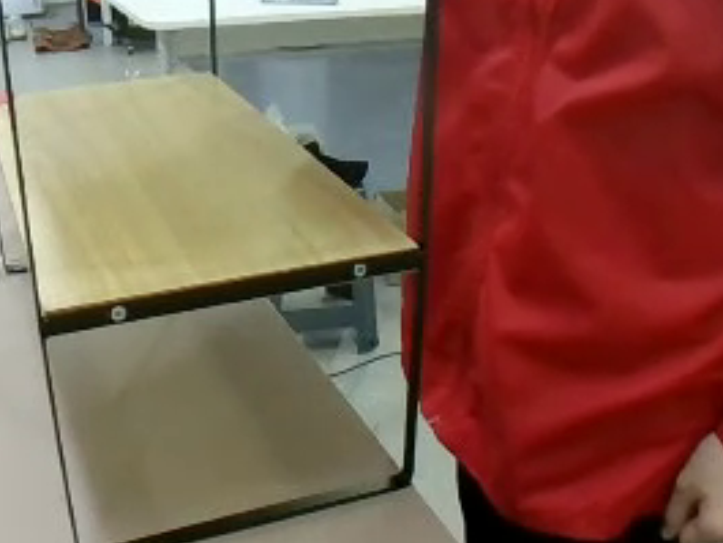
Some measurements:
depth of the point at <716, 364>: 22 inches
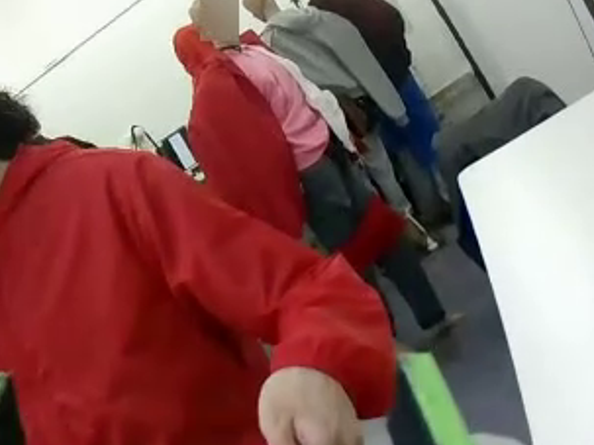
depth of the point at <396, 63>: 128 inches
